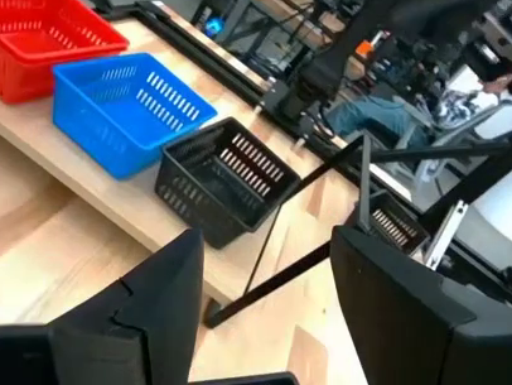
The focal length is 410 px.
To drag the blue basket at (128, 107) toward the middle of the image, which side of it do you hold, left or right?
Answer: right
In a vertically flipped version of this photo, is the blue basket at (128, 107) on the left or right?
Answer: left
